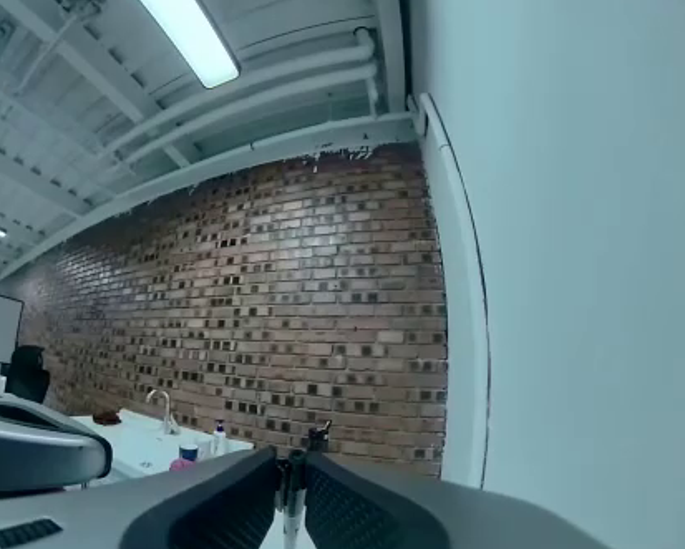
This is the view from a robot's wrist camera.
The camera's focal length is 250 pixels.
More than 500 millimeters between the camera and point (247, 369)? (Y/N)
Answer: Y
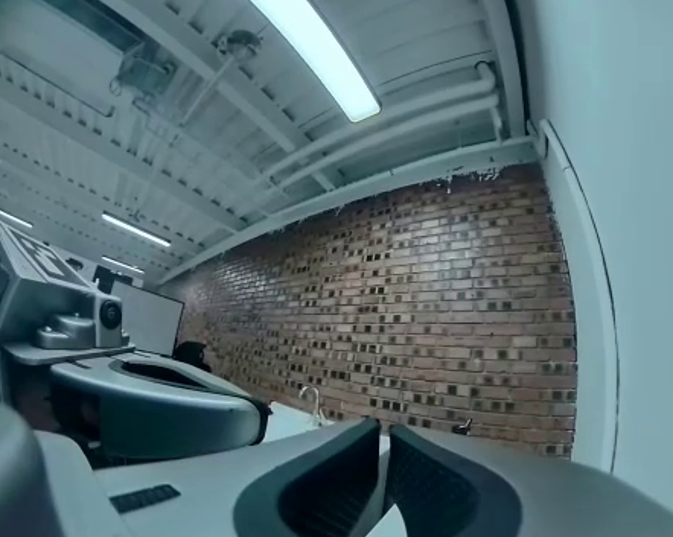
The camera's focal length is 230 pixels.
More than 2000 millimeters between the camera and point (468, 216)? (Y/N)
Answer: N
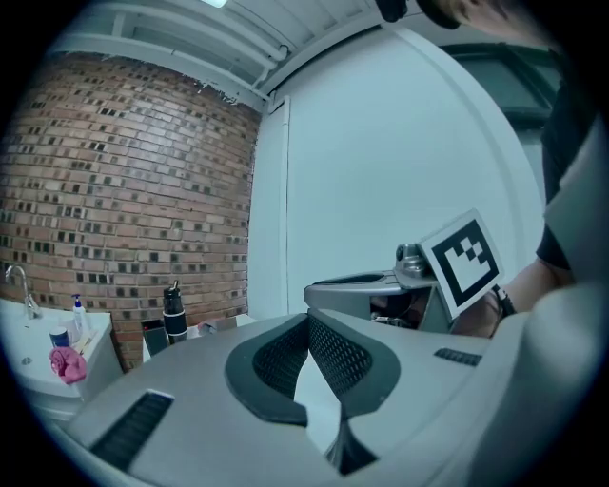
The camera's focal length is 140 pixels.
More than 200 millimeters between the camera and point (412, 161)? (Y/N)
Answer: Y
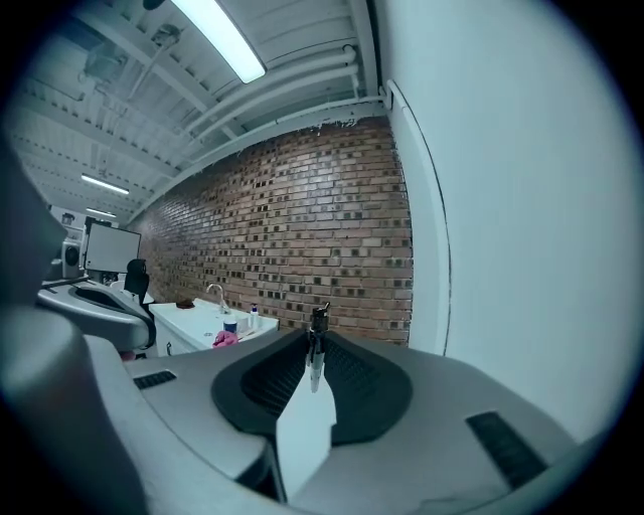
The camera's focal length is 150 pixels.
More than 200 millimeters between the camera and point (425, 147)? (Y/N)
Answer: Y
